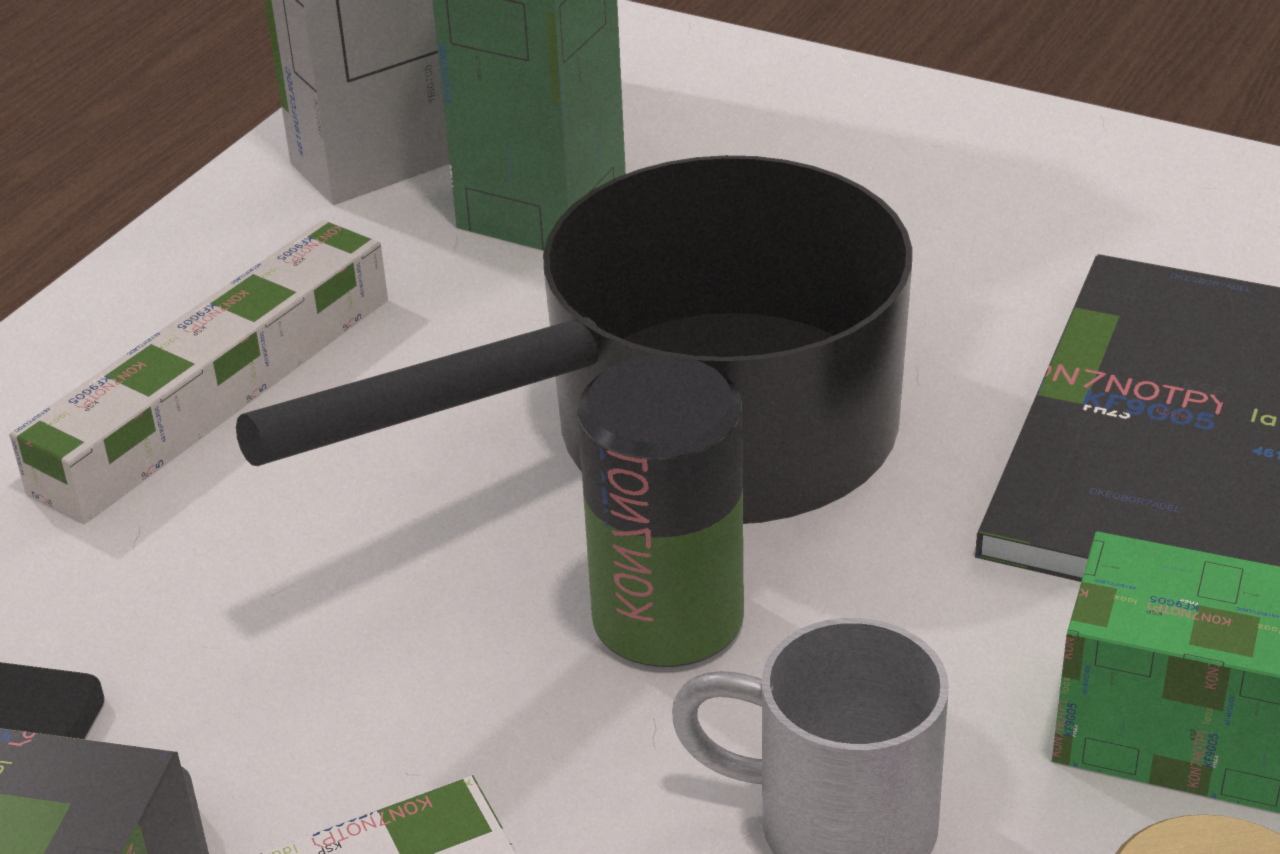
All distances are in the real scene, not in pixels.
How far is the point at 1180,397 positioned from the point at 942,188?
23.4 cm

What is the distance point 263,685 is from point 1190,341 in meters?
0.478

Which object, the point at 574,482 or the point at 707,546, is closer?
the point at 707,546

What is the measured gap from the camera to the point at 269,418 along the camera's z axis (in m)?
0.863

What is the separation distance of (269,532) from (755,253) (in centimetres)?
28.2

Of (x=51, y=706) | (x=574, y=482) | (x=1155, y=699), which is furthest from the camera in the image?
(x=574, y=482)

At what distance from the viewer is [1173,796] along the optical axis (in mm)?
853

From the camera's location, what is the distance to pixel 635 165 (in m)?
1.241

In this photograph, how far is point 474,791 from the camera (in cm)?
64.2

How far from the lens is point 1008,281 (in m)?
1.136

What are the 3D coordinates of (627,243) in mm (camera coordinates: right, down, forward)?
(-6, -91, 1072)

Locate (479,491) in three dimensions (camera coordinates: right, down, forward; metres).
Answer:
(-0.075, 0.030, 1.016)

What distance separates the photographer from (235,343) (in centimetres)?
105.4

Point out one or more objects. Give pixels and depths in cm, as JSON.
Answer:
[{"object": "box", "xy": [198, 370], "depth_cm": 103.8}, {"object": "can", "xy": [663, 508], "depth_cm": 86.0}]

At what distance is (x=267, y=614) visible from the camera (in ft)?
3.134

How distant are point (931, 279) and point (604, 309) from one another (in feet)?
0.597

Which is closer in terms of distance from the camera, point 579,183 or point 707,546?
point 707,546

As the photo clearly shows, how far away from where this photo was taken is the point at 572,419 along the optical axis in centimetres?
101.0
